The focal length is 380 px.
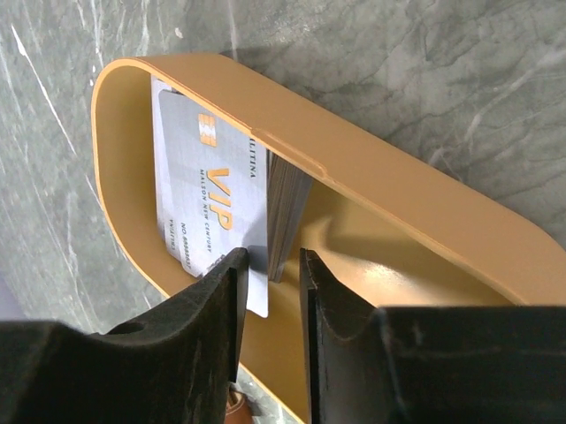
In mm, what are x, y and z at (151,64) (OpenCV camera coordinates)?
(-42, -47, 122)

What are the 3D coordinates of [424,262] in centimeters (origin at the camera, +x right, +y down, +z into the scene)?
(4.9, 1.8, 13.2)

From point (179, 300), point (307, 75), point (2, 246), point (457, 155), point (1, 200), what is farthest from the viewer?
point (2, 246)

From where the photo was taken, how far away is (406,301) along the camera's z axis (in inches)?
5.65

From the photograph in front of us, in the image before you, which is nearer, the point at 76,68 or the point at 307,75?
the point at 307,75

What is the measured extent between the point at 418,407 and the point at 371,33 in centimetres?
11.4

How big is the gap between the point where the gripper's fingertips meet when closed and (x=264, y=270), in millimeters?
6

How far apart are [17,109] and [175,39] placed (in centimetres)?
23.0

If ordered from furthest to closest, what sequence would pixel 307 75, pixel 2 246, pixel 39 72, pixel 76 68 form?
pixel 2 246, pixel 39 72, pixel 76 68, pixel 307 75

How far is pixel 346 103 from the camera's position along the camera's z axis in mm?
132

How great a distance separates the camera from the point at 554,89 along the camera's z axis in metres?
0.094

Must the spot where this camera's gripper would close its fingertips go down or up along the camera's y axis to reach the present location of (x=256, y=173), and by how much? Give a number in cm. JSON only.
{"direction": "up", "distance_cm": 3.1}

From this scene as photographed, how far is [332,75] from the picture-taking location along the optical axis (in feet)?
0.431

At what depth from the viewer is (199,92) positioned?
11.4 centimetres

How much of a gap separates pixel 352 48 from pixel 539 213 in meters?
0.075

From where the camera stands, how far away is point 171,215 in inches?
6.85

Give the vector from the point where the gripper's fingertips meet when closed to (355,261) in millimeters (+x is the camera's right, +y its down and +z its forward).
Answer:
(32, 2, 2)

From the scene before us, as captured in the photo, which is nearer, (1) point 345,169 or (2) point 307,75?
(1) point 345,169

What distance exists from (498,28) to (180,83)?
89 mm

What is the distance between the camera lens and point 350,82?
129 millimetres

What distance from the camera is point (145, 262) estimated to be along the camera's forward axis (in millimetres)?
184

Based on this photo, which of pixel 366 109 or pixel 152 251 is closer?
pixel 366 109

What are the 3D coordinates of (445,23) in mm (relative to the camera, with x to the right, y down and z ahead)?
(45, -52, 104)

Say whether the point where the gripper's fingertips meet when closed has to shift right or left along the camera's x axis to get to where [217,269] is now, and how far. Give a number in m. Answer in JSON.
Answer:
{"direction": "left", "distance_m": 0.018}

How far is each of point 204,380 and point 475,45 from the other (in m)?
0.107

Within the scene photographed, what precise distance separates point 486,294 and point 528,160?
1.78 inches

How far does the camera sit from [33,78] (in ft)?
0.921
